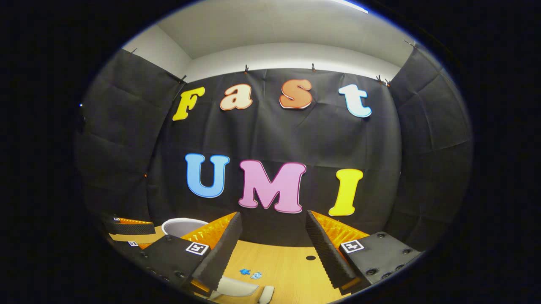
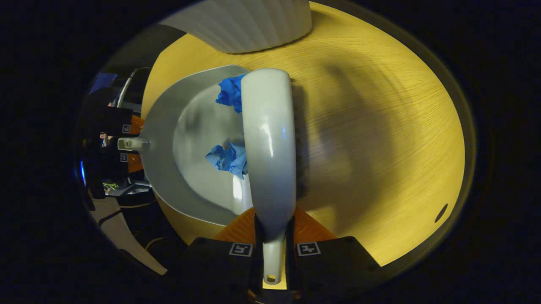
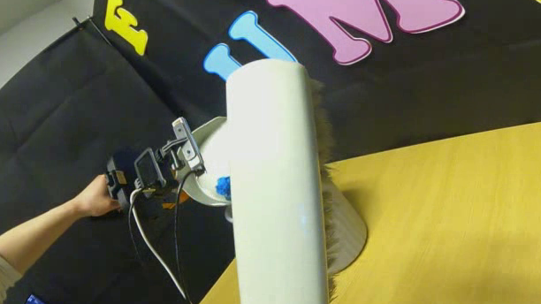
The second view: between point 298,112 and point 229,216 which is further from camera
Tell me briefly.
It's point 229,216.

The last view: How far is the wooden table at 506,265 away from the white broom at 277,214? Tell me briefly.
0.411 metres

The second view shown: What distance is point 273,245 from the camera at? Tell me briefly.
Around 0.104 metres.

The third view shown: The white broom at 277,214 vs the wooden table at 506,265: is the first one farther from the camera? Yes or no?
No

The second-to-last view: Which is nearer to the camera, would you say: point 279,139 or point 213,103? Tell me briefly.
Point 279,139 is nearer the lens.

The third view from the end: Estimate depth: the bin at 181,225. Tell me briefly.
Somewhere near 0.350 metres.

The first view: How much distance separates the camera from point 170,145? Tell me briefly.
That's 0.838 metres.

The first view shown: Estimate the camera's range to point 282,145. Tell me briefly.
0.666 metres, roughly.

